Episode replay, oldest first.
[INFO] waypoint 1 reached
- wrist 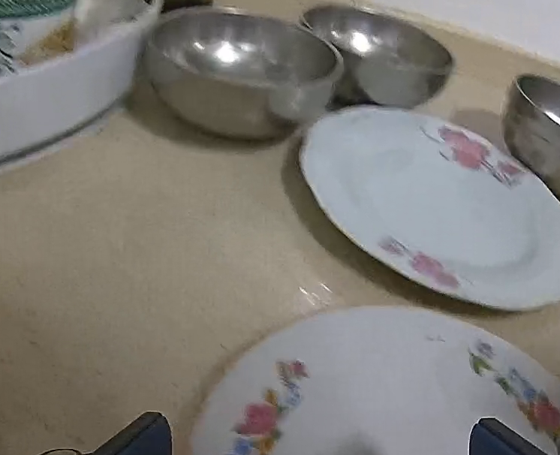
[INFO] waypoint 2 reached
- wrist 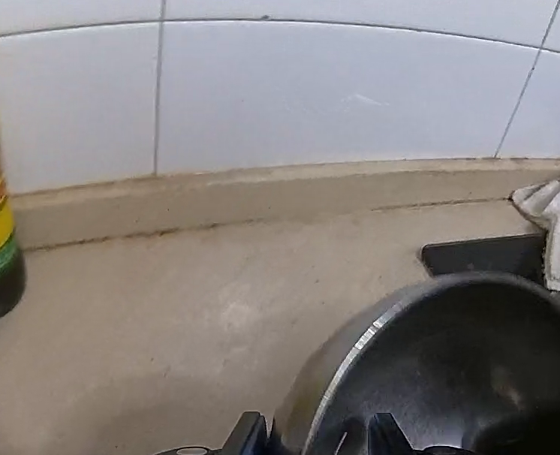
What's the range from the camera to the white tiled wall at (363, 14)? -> 37.8 cm
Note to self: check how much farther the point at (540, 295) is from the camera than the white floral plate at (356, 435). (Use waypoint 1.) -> 7.5 cm
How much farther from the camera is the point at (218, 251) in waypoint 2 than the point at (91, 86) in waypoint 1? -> 14.4 cm
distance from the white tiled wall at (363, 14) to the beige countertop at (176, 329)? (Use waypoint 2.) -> 25.4 cm
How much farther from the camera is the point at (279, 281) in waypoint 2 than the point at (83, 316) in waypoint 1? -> 19.8 cm
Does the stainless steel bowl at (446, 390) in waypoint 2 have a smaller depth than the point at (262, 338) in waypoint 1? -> yes
